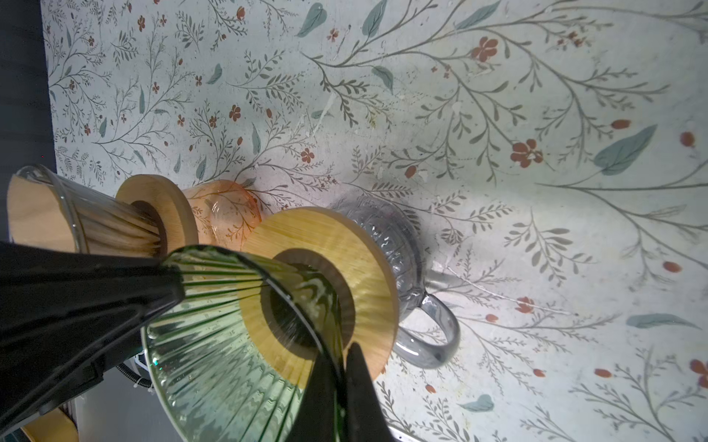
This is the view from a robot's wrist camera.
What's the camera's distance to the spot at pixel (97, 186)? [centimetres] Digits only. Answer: 42.2
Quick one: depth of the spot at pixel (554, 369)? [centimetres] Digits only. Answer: 18.3
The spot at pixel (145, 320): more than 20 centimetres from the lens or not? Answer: no
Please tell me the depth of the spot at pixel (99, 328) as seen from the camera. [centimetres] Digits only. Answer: 8.8
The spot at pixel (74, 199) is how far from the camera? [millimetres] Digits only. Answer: 140
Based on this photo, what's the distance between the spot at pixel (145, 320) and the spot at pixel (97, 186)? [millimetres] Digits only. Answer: 479
